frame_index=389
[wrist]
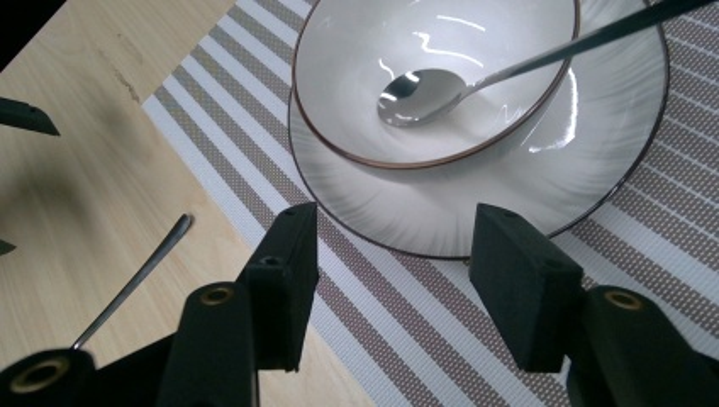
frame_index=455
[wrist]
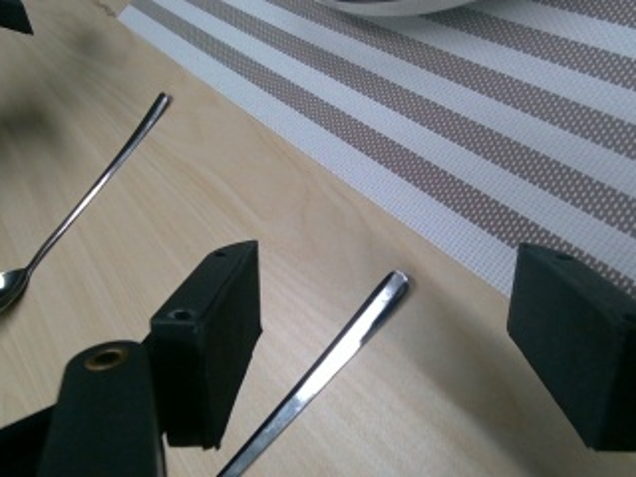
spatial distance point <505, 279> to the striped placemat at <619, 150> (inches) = 2.2
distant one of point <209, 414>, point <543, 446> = point <543, 446>
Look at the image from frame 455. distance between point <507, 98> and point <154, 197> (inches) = 7.2
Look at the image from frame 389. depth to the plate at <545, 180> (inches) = 7.0
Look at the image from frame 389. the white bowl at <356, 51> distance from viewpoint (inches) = 7.4
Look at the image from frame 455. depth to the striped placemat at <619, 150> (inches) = 5.4
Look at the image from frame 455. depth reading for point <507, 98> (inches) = 6.3
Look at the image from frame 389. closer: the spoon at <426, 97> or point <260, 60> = spoon at <426, 97>
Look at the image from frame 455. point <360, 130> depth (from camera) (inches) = 7.4
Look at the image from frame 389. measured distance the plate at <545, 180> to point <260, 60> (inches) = 8.5
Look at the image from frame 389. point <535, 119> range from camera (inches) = 5.0
